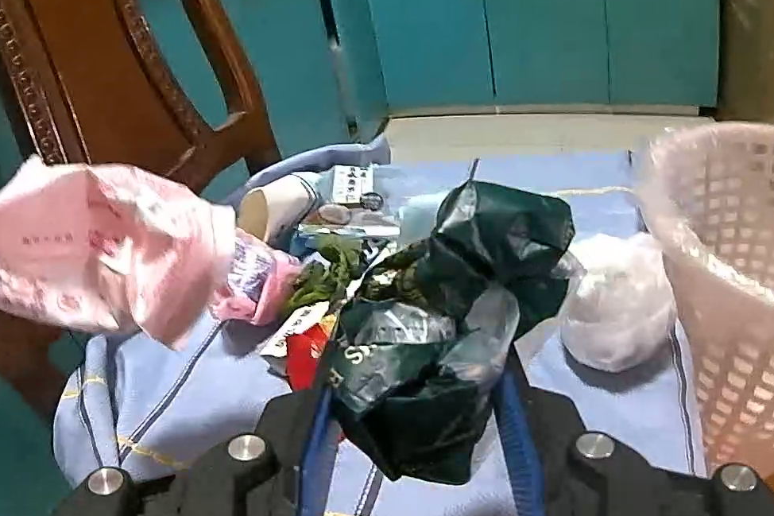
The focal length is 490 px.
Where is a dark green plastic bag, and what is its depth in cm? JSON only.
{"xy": [414, 355], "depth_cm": 10.0}
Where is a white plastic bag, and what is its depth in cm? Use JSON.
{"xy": [617, 316], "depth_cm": 23.2}
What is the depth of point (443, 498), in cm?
21.1
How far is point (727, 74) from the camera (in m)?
1.402
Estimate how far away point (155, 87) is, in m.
0.390
